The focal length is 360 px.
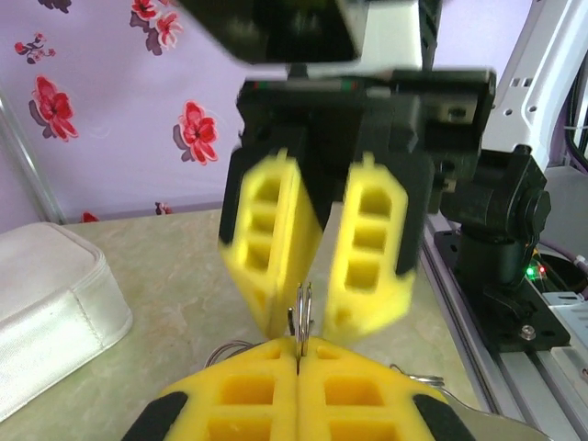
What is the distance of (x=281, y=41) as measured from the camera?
0.105 metres

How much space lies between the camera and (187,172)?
72.2 cm

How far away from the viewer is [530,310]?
33.9 centimetres

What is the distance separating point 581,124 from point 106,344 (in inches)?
30.34

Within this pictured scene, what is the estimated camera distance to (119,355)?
0.386m

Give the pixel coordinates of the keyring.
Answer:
(301, 318)

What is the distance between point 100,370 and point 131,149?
46.4 cm

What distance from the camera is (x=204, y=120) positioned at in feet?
2.208

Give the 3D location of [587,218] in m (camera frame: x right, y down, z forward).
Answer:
(0.394, -0.003, 0.479)

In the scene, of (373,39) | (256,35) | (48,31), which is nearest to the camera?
(256,35)

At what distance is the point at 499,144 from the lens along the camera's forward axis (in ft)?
1.053

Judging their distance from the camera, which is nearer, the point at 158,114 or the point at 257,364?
the point at 257,364

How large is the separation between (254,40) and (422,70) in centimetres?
6.3

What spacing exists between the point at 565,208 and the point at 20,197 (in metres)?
0.962

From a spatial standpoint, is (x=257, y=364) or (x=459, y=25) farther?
(x=459, y=25)

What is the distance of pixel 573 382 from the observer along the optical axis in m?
0.285

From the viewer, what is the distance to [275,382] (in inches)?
2.73

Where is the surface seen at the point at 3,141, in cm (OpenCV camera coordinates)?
(-56.0, -15.2, 68.8)
